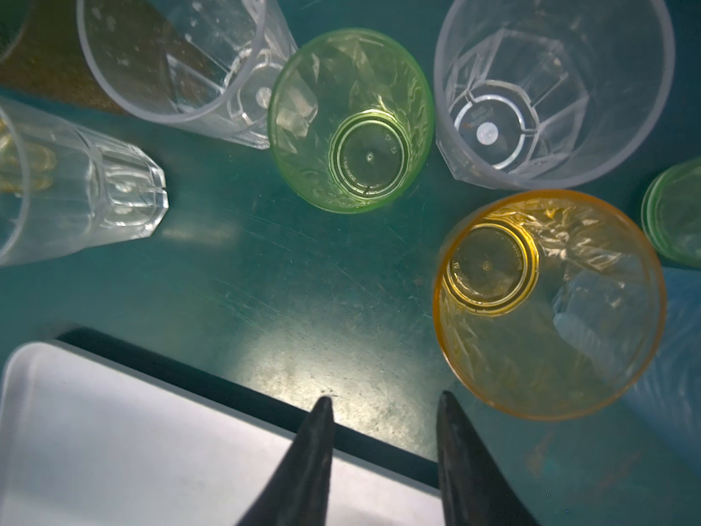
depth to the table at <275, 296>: 0.228 meters
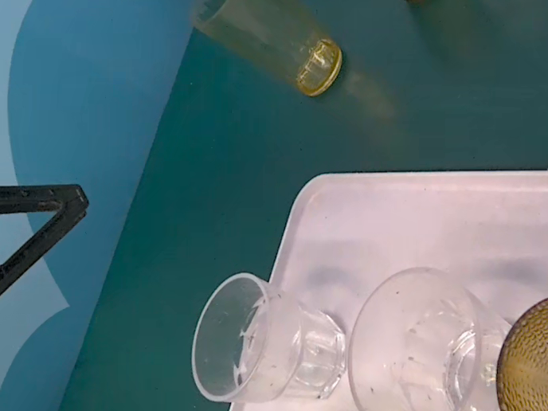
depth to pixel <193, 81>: 0.835 meters
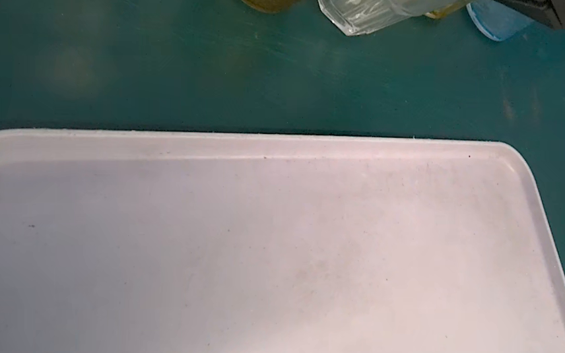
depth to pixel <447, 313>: 0.279 meters
